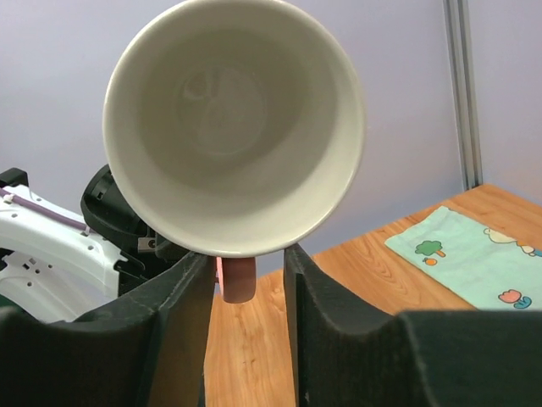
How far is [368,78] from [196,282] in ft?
2.38

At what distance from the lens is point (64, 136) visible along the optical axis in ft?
2.16

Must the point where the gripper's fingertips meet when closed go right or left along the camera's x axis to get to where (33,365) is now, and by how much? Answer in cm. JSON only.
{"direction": "left", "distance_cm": 1.7}

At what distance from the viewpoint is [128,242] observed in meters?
0.34

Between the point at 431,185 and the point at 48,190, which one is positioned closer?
the point at 48,190

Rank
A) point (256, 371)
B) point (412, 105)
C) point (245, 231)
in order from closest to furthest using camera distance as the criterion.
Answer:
point (245, 231) < point (256, 371) < point (412, 105)

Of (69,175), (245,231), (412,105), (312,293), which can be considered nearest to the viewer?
(312,293)

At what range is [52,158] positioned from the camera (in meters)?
0.67

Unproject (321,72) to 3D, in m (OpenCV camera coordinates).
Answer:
(0.016, -0.042, 0.118)

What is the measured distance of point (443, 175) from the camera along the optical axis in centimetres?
86.4

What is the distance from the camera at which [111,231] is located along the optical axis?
0.33 meters

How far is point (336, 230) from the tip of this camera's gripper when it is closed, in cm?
73.2

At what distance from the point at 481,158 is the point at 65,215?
2.767 ft

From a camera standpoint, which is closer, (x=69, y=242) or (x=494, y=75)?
(x=69, y=242)

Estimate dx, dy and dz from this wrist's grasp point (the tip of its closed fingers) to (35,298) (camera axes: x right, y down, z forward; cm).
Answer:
(-28.6, 10.0, 29.8)

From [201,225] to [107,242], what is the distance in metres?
0.30

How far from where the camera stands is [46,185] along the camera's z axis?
2.246 ft

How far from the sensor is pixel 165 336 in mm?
77

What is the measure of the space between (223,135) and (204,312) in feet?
0.22

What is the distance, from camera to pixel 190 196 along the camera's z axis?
5.06 inches

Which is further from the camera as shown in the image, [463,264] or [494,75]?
[494,75]

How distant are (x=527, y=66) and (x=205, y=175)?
28.23 inches

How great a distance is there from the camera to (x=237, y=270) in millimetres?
143

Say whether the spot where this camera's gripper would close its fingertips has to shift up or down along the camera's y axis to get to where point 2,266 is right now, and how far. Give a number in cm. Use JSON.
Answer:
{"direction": "down", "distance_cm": 5.7}

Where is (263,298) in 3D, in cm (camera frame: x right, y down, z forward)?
(-1.5, 19.4, 74.2)

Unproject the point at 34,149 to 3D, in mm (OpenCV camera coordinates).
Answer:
(-437, -99, 657)

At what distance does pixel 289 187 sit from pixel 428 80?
759 mm
